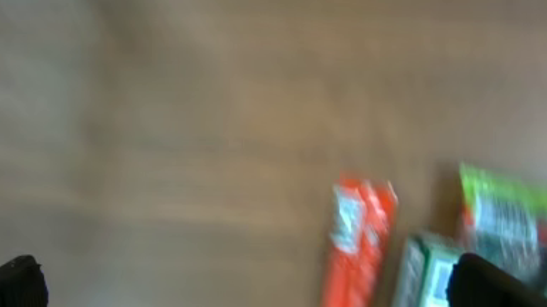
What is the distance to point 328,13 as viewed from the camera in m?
0.29

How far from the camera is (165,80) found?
29.1 centimetres

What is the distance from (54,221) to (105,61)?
0.11m

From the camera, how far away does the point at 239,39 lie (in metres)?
0.29

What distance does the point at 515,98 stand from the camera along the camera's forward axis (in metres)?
0.31

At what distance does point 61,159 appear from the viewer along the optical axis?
0.29m

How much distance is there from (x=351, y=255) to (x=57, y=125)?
0.21m

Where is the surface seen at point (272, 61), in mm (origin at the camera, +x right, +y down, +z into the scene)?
(-1, -59, 295)

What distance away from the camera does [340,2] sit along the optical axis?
11.62 inches

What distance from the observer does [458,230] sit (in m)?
0.30

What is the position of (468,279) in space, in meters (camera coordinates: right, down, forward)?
(0.037, 0.024, 0.092)

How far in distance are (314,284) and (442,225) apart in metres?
0.09

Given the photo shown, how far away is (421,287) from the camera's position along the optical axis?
284 mm

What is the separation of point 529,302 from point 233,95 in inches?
9.33

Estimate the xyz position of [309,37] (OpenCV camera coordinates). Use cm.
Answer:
(2.3, -7.5, 29.6)

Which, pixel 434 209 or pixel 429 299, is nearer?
pixel 429 299

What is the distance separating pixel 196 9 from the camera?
289mm

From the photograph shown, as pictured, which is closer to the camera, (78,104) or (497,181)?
(78,104)

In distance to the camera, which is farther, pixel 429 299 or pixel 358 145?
pixel 358 145

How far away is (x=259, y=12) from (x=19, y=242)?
0.21 m

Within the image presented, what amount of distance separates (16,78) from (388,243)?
0.26 metres
